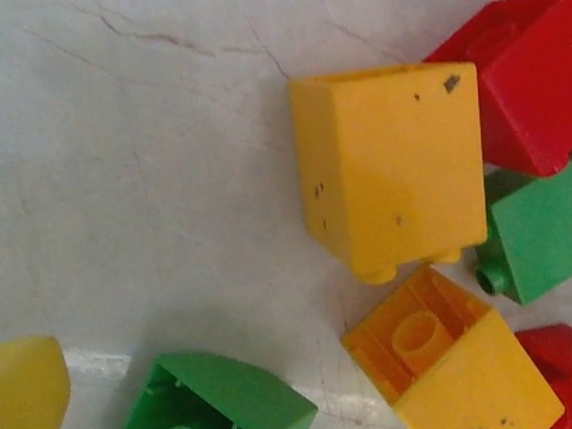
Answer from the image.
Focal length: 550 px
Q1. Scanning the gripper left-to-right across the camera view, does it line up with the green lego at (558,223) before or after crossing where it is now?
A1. after

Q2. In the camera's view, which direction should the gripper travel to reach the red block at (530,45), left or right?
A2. right

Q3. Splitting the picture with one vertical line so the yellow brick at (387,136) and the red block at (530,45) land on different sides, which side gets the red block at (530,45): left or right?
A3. right

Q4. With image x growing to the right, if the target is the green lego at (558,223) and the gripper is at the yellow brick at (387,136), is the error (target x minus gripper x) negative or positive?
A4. positive

